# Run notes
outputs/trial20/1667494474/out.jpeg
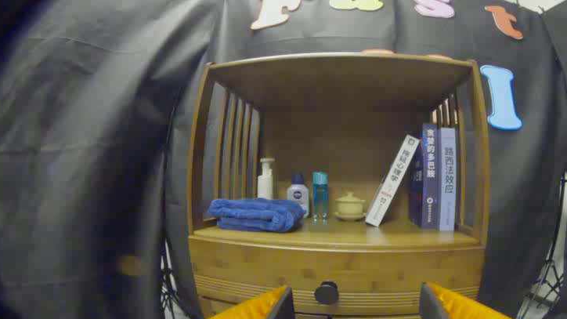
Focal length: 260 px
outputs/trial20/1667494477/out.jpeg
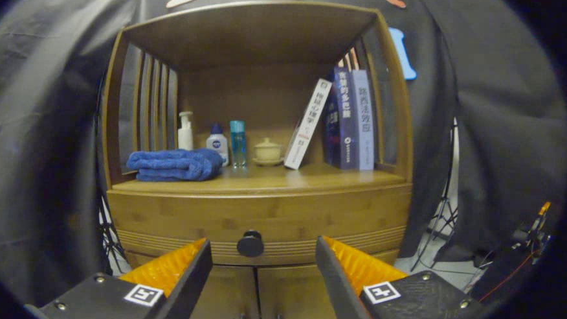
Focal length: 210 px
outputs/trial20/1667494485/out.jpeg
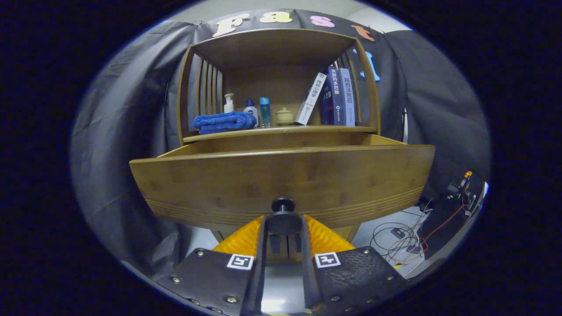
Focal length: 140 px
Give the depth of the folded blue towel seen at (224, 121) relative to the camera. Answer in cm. 36.3 centimeters.
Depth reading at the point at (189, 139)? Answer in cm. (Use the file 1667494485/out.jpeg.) 32.8 centimeters.
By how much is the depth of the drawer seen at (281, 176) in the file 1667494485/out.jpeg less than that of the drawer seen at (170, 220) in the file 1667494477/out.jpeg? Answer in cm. 15.2 centimeters.
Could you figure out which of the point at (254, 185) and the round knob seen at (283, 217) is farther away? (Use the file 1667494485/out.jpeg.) The point at (254, 185).
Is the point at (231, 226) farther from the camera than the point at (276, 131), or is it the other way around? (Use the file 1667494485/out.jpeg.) The point at (276, 131).
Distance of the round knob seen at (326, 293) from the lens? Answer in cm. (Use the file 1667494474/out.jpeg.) 33.4 centimeters.
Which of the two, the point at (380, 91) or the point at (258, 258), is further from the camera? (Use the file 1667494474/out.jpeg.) The point at (380, 91).
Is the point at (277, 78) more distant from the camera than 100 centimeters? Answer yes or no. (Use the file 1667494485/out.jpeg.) No.
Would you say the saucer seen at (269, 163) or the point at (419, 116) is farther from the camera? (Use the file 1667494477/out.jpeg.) The point at (419, 116).
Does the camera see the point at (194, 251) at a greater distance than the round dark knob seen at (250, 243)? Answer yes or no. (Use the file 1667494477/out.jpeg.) No.
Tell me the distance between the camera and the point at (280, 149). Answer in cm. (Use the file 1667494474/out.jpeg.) 83.3 centimeters.
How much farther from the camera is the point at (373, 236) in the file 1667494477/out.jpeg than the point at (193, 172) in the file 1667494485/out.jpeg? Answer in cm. 18.0 centimeters.
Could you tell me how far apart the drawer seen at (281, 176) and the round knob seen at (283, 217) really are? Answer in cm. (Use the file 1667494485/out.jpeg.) 4.7 centimeters.
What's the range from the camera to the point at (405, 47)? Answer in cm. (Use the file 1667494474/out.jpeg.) 79.4 centimeters.
